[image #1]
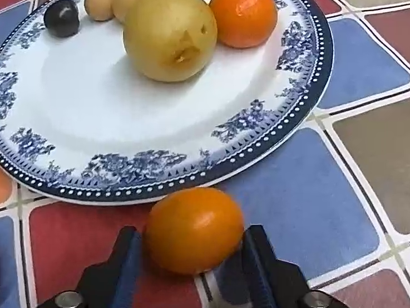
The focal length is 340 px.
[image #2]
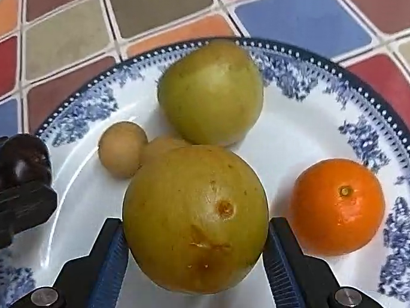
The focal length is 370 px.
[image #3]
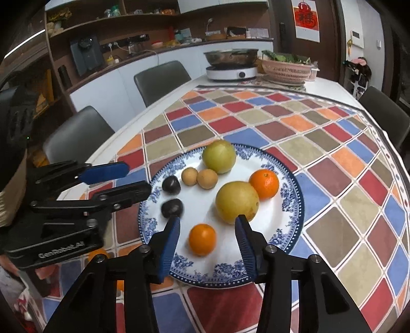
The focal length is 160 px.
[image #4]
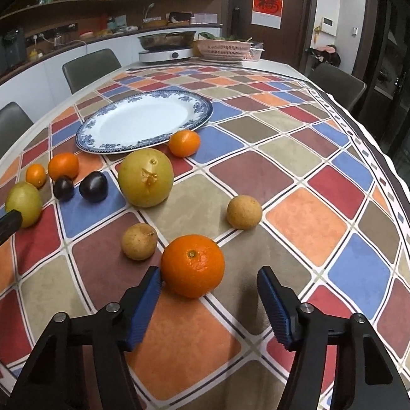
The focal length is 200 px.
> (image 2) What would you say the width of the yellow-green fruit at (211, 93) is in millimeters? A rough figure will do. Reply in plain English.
The real width of the yellow-green fruit at (211, 93) is roughly 48 millimeters.
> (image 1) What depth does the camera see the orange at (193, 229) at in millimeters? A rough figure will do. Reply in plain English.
The orange at (193, 229) lies at roughly 110 millimeters from the camera.
